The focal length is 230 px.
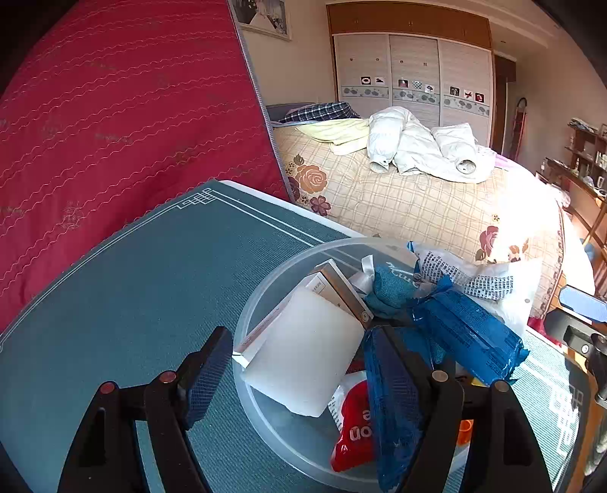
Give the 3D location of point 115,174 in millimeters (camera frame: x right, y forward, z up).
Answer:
(-417, 362, 207)

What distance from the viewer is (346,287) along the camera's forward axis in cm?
18.1

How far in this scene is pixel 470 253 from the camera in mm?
712

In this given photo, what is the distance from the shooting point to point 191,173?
1.654 feet

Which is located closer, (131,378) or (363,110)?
(131,378)

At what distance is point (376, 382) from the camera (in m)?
0.115

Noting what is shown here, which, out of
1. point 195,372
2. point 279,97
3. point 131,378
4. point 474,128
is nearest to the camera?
point 195,372

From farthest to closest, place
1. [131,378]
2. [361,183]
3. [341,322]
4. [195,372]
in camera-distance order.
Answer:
[361,183] > [131,378] > [341,322] > [195,372]

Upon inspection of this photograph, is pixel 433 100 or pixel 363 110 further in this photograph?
pixel 363 110

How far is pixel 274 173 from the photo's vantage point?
0.699m

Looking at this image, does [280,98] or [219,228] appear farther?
[280,98]

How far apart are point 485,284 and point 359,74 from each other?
139.08 inches

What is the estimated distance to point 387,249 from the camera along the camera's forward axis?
0.756 ft

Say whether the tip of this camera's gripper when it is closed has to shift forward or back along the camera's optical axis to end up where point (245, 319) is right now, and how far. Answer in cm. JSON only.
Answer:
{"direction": "forward", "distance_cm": 4.0}

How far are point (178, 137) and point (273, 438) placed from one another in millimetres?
616

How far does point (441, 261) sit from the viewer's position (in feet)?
0.570

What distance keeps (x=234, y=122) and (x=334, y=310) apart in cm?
65.4

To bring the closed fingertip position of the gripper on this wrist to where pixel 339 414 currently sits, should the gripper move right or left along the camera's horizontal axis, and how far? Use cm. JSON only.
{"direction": "right", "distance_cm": 2.1}

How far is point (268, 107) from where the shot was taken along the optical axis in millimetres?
1502

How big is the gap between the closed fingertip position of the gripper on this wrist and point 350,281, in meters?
0.075

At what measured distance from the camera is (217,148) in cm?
54.2

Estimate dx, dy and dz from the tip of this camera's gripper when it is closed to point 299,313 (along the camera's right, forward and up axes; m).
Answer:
(-0.002, -0.012, 0.012)

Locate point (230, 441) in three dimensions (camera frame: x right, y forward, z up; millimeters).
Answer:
(-54, 129, -125)

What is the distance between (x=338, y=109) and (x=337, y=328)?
115.3 centimetres

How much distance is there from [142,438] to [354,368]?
18.2cm

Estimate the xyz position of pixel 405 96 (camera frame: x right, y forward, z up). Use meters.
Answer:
(1.347, 2.312, 2.309)

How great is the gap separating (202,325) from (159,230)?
23.9cm
